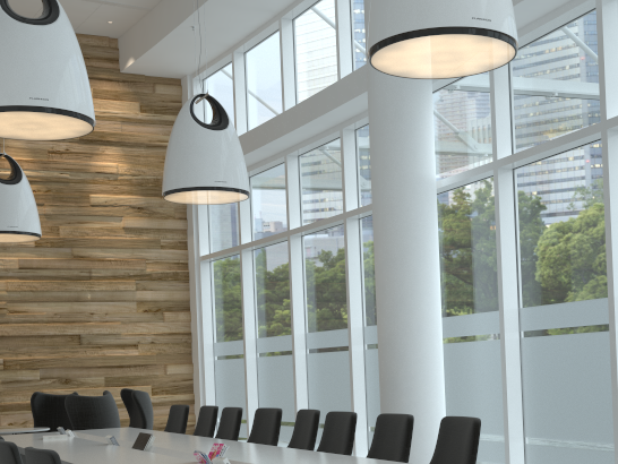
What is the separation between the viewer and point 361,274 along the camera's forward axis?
1229cm

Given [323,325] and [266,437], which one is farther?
[323,325]

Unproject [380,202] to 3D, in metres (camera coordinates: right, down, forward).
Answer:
(0.71, -0.29, 10.03)

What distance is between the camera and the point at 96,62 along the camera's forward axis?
1661cm

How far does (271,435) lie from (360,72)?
14.5ft

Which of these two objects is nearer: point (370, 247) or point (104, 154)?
point (370, 247)

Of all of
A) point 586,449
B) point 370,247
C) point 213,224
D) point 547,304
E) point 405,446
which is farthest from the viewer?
point 213,224

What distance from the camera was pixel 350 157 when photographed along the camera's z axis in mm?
12474

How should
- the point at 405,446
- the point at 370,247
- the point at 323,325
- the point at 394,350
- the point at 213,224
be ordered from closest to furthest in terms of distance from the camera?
1. the point at 405,446
2. the point at 394,350
3. the point at 370,247
4. the point at 323,325
5. the point at 213,224

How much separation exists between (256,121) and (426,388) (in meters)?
6.59

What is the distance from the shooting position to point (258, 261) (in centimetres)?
1498

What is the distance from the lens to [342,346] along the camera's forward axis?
12683 mm

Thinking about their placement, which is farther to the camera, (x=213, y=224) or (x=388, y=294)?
(x=213, y=224)

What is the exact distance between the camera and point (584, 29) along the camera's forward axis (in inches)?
340

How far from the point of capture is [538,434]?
8.99 m

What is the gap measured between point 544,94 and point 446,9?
12.4 feet

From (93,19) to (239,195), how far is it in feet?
22.2

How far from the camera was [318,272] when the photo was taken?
13325mm

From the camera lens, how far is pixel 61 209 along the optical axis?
16.1 m

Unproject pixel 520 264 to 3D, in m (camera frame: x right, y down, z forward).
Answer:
(1.98, 0.30, 9.37)

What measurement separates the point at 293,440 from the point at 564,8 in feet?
14.1

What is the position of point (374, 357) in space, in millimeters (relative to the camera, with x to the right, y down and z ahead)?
(777, 1494, 11944)

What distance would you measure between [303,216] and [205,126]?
3.76 metres
